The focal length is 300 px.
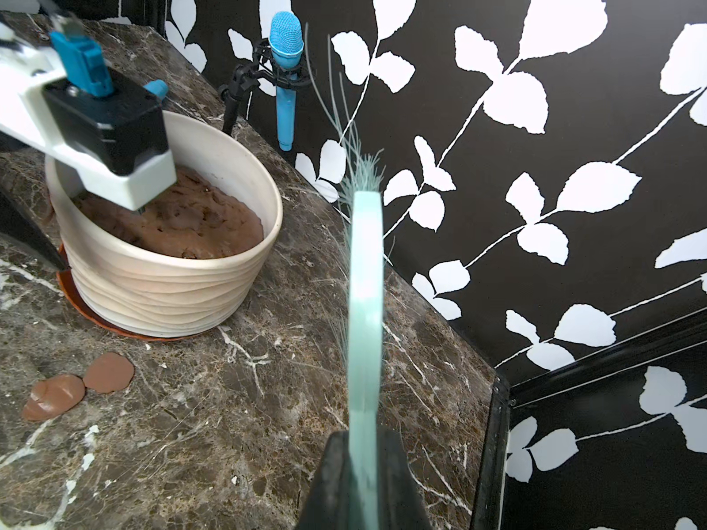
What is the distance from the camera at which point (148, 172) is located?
0.155 metres

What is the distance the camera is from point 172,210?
0.349 m

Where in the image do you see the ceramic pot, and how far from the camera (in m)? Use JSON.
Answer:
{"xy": [159, 284], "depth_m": 0.266}

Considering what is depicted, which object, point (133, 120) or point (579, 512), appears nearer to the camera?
point (133, 120)

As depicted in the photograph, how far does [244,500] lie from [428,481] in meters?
0.272

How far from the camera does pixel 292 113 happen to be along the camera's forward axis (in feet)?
1.806

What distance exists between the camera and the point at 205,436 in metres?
0.340

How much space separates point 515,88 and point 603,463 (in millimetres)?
571

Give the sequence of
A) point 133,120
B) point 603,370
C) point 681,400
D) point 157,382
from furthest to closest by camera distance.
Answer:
point 603,370, point 681,400, point 157,382, point 133,120

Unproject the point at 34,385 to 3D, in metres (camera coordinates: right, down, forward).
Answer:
(-0.315, 0.111, 0.295)

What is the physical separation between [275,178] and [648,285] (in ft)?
2.357

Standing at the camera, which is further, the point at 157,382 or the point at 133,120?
the point at 157,382

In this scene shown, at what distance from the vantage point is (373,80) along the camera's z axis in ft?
1.867

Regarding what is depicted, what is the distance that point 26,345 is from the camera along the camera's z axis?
30.9 cm

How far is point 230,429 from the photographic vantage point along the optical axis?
0.355m

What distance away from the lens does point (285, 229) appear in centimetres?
58.3

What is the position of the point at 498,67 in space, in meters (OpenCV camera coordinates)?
(0.227, -0.289, 0.467)

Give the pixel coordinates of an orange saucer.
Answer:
[74, 295]

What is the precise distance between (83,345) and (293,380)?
0.243m
